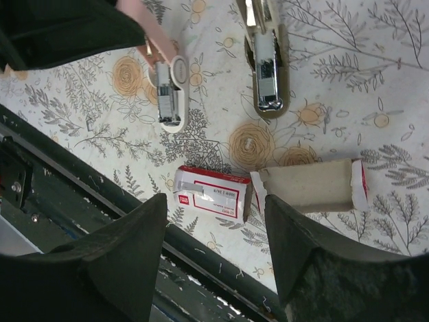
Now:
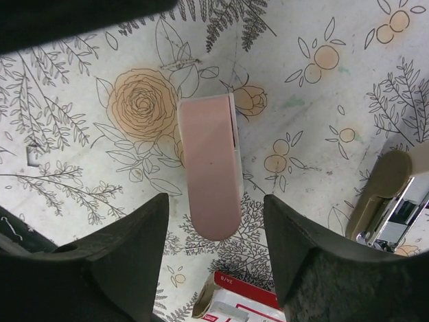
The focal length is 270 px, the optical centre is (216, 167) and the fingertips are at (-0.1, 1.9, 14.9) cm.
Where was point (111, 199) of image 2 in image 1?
[124, 137]
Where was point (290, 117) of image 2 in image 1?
[193, 48]
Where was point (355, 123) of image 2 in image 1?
[230, 33]
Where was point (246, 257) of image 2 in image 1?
[202, 153]
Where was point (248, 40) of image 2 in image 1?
[160, 19]
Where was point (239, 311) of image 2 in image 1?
[197, 186]
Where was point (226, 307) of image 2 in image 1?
[188, 184]
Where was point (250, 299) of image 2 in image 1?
[201, 175]
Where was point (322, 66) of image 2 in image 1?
[198, 11]
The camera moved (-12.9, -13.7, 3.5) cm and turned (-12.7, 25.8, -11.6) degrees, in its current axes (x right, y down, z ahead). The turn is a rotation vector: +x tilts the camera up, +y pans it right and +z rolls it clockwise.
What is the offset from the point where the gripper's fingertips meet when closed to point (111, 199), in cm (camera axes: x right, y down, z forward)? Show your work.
Same point in image 1: (124, 137)
Lens distortion: small
Corrected for the turn = (124, 137) rotated by (12.7, -25.8, 11.6) degrees = (-44, 10)
Disparity in y = 10 − 199 = -189 px
Pixels from centre = 10 − 167 = -157 px
Depth = (focal length × move down − pixels from centre × move ahead) ÷ disparity = (270 × (-13.7) − (-157) × 3.5) ÷ (-189) = (-3699 − (-549.5)) ÷ (-189) = -3149.5 ÷ (-189) = 16.7 cm
Right of the camera = (x − centre x) × depth ÷ focal length = (111 − 216) × 16.7 ÷ 270 = -6.5 cm
Down from the camera = (y − centre y) × depth ÷ focal length = (199 − 167) × 16.7 ÷ 270 = 2.0 cm
Offset = (right, down, depth) − fingertips = (-6.5, 2.0, 16.7) − (-0.1, 1.9, 14.9) = (-6.4, 0.1, 1.8) cm
Between the fingers? no
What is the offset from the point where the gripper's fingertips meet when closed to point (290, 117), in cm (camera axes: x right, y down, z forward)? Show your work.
Same point in image 1: (193, 48)
Lens distortion: small
Corrected for the turn = (193, 48) rotated by (12.7, -25.8, 11.6) degrees = (84, -76)
Disparity in x = 84 − 290 = -206 px
Pixels from centre = 84 − 216 = -132 px
Depth = (focal length × move right − pixels from centre × move ahead) ÷ disparity = (270 × (-12.9) − (-132) × 3.5) ÷ (-206) = (-3483 − (-462)) ÷ (-206) = -3021 ÷ (-206) = 14.7 cm
Right of the camera = (x − centre x) × depth ÷ focal length = (290 − 216) × 14.7 ÷ 270 = 4.0 cm
Down from the camera = (y − centre y) × depth ÷ focal length = (117 − 167) × 14.7 ÷ 270 = -2.7 cm
Offset = (right, down, depth) − fingertips = (4.0, -2.7, 14.7) − (-0.1, 1.9, 14.9) = (4.1, -4.6, -0.2) cm
Between the fingers? no
